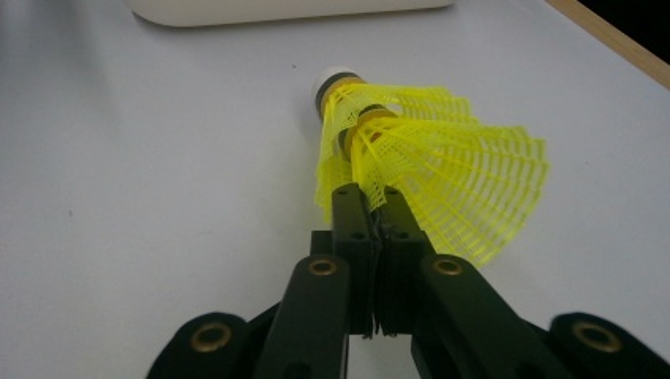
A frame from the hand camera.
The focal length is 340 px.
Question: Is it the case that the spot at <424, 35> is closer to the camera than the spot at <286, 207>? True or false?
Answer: false

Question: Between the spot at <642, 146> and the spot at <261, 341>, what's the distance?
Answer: approximately 26.4 centimeters

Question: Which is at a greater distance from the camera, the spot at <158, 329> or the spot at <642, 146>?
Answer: the spot at <642, 146>

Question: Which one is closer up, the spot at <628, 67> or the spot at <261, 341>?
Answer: the spot at <261, 341>

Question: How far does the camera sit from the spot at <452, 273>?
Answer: approximately 6.9 centimeters

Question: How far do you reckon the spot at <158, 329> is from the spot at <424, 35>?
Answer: approximately 23.4 centimeters

